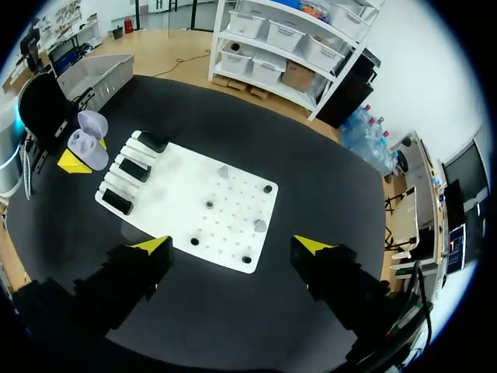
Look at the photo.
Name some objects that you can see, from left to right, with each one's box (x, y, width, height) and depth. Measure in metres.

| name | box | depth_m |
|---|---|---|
| white pegboard | [96, 131, 182, 143] | 0.247 |
| yellow paper piece | [130, 236, 39, 19] | 0.079 |
| white metal shelf | [214, 63, 102, 48] | 1.419 |
| white metal shelf | [219, 28, 117, 54] | 0.989 |
| white storage bin | [221, 44, 32, 30] | 1.230 |
| cardboard box | [228, 79, 20, 12] | 1.461 |
| cardboard box | [249, 87, 20, 13] | 1.459 |
| white storage bin | [252, 51, 35, 34] | 1.192 |
| cardboard box | [281, 60, 34, 32] | 1.302 |
| white storage bin | [303, 37, 42, 34] | 0.879 |

